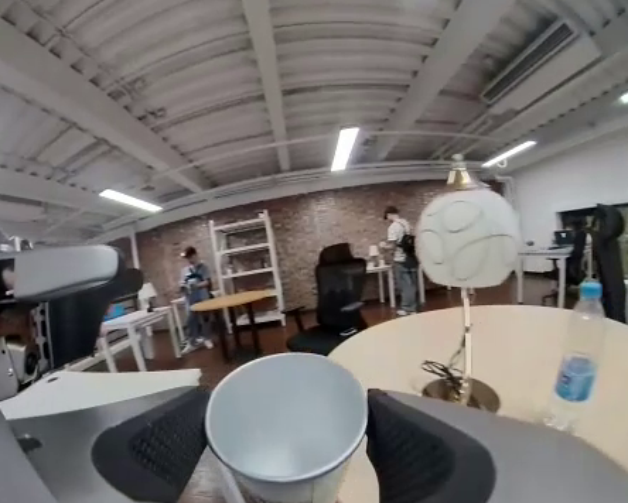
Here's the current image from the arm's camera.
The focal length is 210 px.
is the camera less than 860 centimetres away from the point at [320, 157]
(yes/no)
Yes.
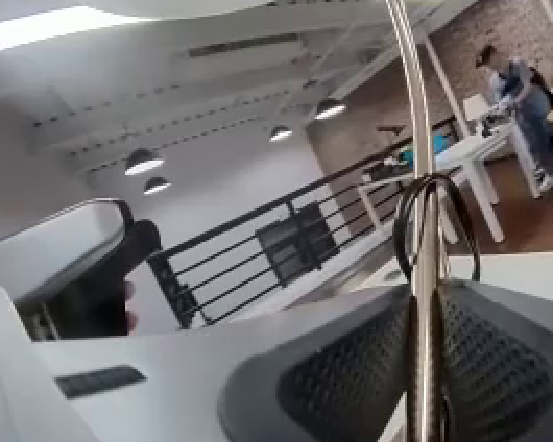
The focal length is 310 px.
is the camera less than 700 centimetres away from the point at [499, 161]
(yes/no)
Yes.
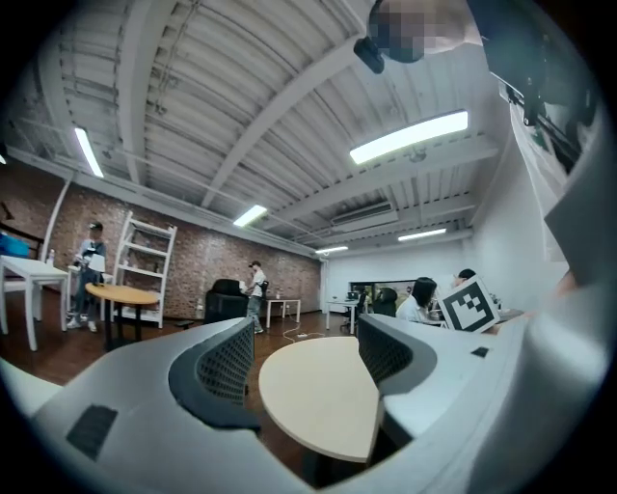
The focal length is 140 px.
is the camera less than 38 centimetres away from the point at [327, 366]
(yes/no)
No.
